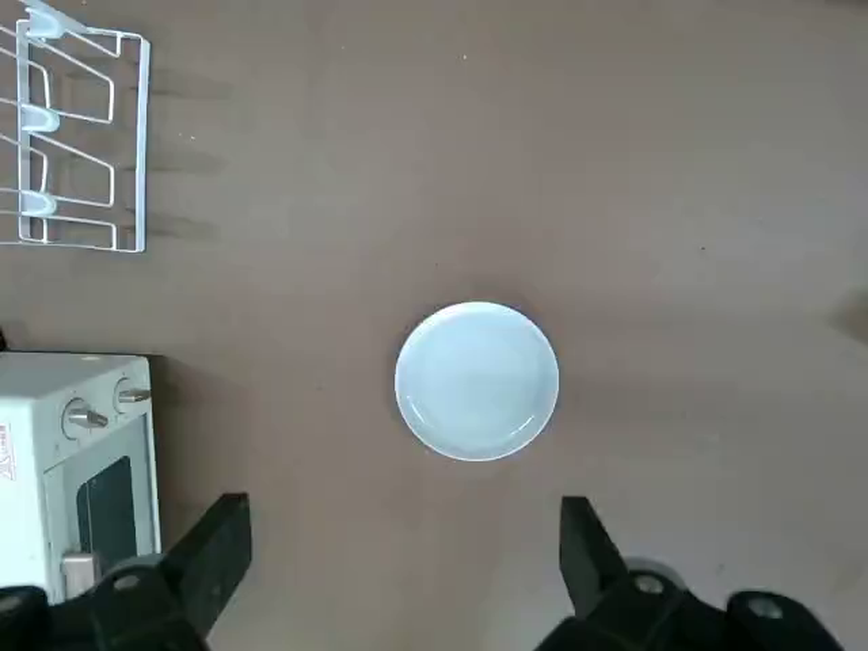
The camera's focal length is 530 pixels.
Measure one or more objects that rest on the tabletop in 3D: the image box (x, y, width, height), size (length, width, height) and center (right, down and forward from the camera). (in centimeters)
1. white plate: [395, 302, 164, 159]; [18.0, 18.0, 1.8]; [4.8, 6.5, 60.4] cm

